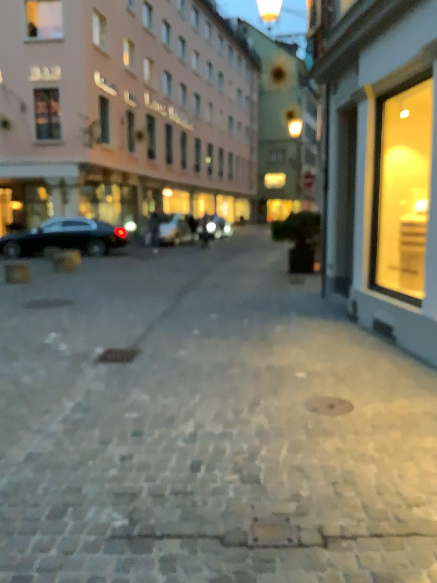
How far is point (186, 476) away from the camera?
8.28 feet

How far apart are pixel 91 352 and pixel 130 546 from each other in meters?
3.07

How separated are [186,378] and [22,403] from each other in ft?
4.19

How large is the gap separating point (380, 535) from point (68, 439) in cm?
186

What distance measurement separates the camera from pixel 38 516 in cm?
222

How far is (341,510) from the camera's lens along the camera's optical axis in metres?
2.19

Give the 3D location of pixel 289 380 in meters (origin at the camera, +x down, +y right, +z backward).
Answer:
(0.77, 0.58, -3.98)

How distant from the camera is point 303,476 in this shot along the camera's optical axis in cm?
249

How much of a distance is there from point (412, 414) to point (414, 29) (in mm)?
3436

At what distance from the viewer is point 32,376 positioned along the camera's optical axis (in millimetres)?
4207

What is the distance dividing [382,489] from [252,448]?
0.74 meters

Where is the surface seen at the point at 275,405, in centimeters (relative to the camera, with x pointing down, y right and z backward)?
(84, 40, -344)

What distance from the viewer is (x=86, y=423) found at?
323 cm

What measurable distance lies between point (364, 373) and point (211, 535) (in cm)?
240

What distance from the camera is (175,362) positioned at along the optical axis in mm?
4598

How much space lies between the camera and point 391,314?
16.4 feet

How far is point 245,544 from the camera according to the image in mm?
1987

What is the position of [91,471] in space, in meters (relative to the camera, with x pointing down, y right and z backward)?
(0.98, -0.67, -2.61)
